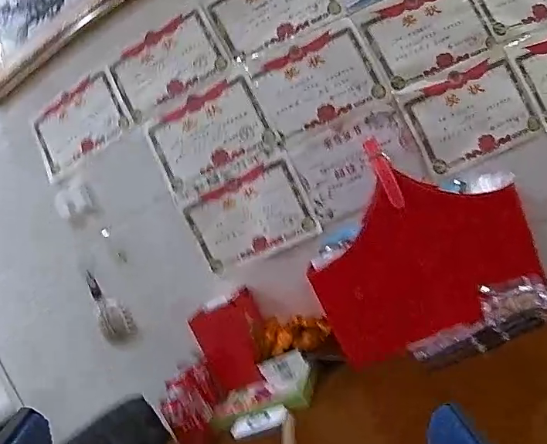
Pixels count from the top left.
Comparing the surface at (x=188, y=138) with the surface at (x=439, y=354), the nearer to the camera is the surface at (x=439, y=354).
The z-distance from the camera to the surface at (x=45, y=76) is 114 centimetres.
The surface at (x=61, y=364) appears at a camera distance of 124 centimetres.
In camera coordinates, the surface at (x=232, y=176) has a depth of 107 centimetres.
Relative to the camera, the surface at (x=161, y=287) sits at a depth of 114 centimetres.
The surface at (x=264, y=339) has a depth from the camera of 99 centimetres.
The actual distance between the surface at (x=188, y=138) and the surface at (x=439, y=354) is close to 71 centimetres.
